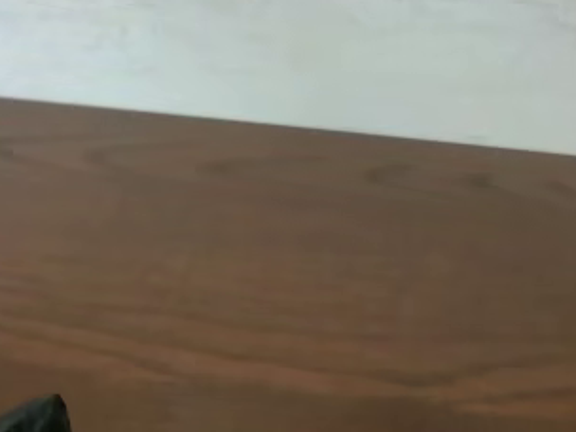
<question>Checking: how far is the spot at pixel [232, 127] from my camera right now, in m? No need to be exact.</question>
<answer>0.61</answer>
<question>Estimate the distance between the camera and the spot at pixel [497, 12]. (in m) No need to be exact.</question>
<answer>0.53</answer>
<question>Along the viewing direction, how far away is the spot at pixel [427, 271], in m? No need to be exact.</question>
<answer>0.41</answer>
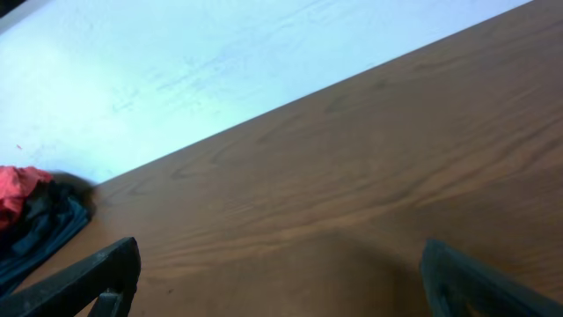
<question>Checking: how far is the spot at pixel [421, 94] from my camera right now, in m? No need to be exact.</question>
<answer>0.42</answer>
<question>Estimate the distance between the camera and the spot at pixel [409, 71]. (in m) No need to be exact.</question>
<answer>0.49</answer>
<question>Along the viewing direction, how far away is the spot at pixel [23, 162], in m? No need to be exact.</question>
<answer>0.69</answer>
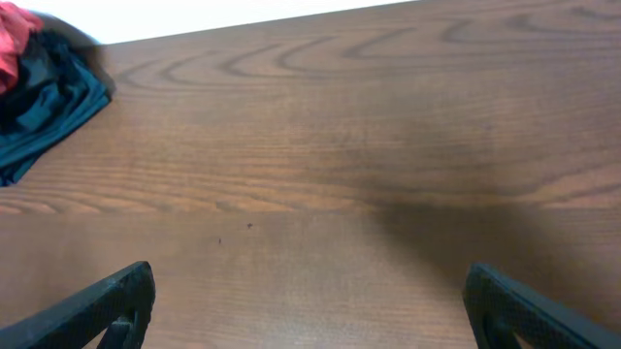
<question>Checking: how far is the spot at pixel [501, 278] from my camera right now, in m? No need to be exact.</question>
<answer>0.08</answer>
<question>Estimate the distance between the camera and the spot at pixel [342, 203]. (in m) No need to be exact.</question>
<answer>0.35</answer>
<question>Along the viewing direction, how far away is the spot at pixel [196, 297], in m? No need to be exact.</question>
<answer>0.33</answer>
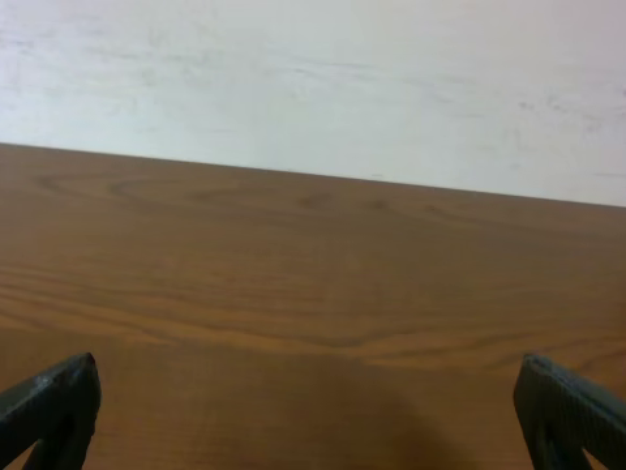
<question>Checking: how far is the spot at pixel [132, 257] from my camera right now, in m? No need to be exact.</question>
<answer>0.40</answer>
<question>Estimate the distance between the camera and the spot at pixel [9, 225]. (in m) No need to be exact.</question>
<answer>0.43</answer>
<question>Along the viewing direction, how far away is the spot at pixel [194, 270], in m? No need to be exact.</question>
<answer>0.40</answer>
